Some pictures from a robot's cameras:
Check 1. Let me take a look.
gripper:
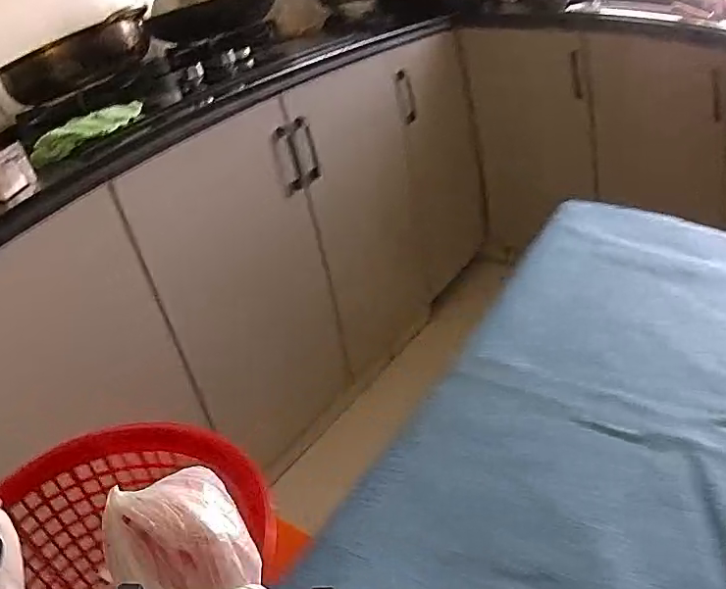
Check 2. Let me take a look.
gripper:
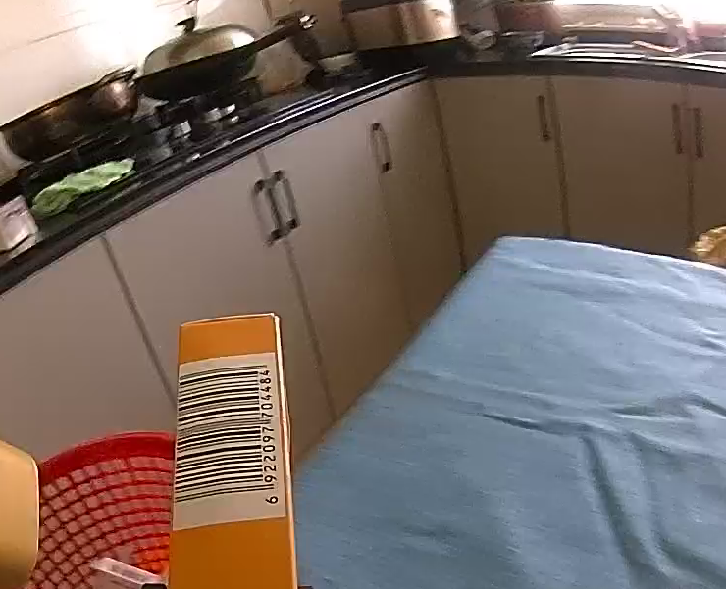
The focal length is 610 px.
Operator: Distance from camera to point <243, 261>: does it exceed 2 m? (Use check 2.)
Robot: No
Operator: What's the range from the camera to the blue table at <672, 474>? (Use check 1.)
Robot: Roughly 0.259 m
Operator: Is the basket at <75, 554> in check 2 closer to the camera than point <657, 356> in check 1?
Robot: No
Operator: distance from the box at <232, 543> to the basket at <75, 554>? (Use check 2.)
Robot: Roughly 0.387 m
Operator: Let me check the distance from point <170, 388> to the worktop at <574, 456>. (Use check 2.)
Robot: Roughly 0.833 m
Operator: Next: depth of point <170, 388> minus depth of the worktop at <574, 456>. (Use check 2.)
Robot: Roughly 0.688 m
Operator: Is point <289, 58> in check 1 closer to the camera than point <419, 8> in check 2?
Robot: Yes
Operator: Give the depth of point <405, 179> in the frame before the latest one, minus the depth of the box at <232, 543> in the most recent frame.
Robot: 1.338 m
